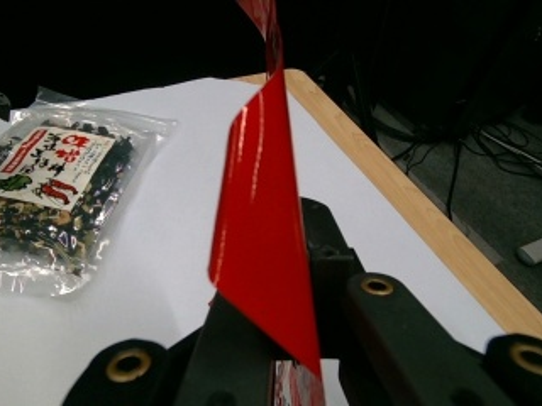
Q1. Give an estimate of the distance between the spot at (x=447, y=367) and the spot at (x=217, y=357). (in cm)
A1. Around 3.4cm

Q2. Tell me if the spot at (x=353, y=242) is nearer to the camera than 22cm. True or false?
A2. False

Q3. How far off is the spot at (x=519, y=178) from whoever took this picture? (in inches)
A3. Around 63.6in

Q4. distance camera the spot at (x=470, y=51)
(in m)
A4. Around 1.348m

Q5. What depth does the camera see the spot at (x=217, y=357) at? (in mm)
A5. Around 57mm

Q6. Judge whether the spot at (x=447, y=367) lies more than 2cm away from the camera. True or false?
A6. True

